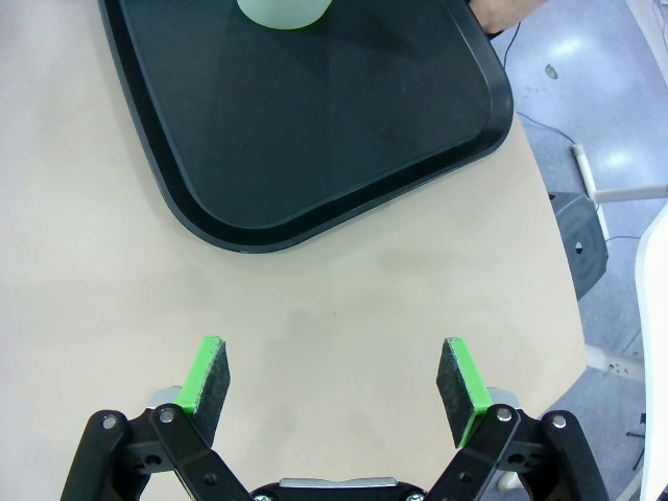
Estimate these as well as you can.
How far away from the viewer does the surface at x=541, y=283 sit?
29.8 cm.
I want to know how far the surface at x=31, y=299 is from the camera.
18.9 cm.
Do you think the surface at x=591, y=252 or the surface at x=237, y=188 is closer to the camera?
The surface at x=237, y=188.
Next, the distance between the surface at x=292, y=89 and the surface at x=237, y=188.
7.6 cm.
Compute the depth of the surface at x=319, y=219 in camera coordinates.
22.9 cm.
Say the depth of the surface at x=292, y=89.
23.0 cm.
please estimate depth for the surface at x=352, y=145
24.1 cm.
